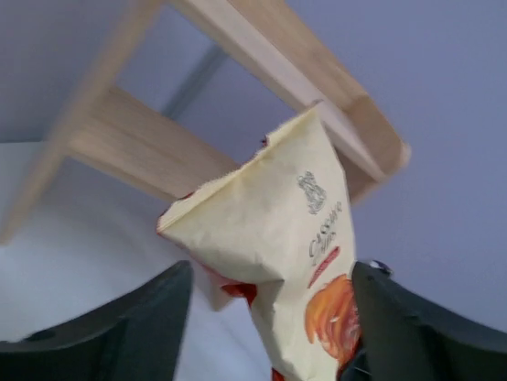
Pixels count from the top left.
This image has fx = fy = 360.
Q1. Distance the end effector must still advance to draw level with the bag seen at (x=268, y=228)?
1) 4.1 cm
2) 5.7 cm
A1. 1

